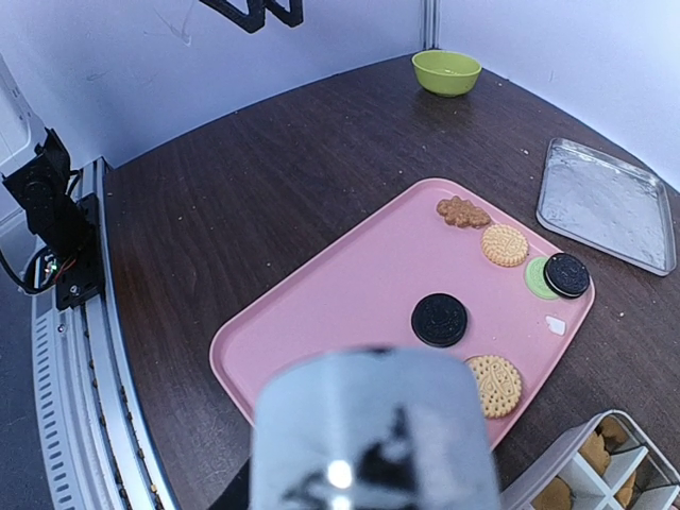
**Question:** Which is further into the scene, pixel (x=256, y=326) or pixel (x=615, y=466)?
**Answer:** pixel (x=256, y=326)

**Question:** What's the distance to pixel (x=487, y=251) from the camera position?
**Answer:** around 32.1 cm

**Question:** Tell me how far into the scene pixel (x=380, y=133) sits, measured from the camera.
**Answer:** around 47.1 cm

**Question:** What's the distance from my viewpoint to pixel (x=559, y=67)?
**Answer:** around 49.1 cm

**Question:** Measure pixel (x=380, y=133) to pixel (x=256, y=326), straight line.
**Answer:** around 30.9 cm

**Question:** How far apart, point to point, are pixel (x=210, y=186) and pixel (x=615, y=466)?
**Answer:** around 49.8 cm

